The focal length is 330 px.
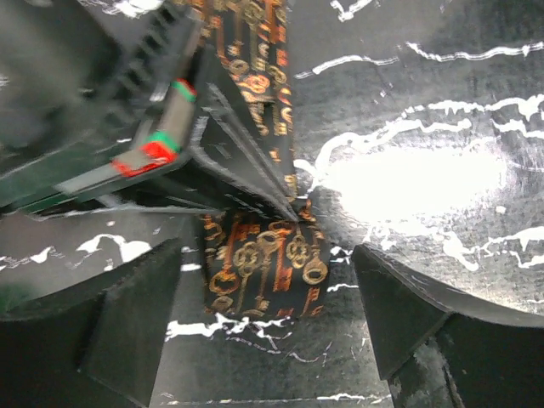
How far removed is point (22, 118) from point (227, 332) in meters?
0.14

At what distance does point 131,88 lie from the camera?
0.10m

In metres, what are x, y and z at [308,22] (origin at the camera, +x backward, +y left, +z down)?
(-0.180, -0.020, -0.101)

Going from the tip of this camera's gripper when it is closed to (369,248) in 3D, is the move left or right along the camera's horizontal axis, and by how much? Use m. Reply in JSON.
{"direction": "right", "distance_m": 0.041}

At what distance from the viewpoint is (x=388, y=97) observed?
0.17 metres

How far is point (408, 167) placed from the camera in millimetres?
173

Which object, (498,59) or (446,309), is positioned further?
(498,59)

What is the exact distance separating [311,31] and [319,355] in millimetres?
177

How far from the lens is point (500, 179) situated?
6.61 inches

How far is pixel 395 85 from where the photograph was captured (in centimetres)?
17.5

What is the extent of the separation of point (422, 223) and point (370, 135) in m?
0.05

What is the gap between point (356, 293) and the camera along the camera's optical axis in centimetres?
17.7

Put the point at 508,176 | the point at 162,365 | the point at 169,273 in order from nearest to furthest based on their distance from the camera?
the point at 169,273, the point at 508,176, the point at 162,365

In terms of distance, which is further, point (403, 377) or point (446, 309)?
point (403, 377)

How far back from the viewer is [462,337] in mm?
68

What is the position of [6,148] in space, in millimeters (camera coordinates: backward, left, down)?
(-103, 84, -18)

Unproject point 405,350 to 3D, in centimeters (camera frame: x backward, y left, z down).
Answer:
(-9.6, -3.9, 4.2)

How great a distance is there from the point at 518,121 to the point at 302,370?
172 millimetres

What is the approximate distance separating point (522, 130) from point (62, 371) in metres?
0.21

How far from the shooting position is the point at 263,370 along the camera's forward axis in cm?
18.3

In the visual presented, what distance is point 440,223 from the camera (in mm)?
171

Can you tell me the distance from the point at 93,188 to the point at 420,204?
151 mm

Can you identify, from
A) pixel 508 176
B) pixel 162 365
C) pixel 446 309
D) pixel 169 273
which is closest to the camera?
pixel 446 309

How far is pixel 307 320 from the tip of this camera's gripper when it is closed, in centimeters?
5.6

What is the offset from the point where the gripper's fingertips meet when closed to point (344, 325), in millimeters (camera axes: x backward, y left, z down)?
(-28, -40, 44)

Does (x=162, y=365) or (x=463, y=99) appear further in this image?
(x=162, y=365)

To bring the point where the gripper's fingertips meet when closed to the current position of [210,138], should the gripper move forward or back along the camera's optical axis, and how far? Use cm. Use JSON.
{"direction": "back", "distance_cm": 3.8}
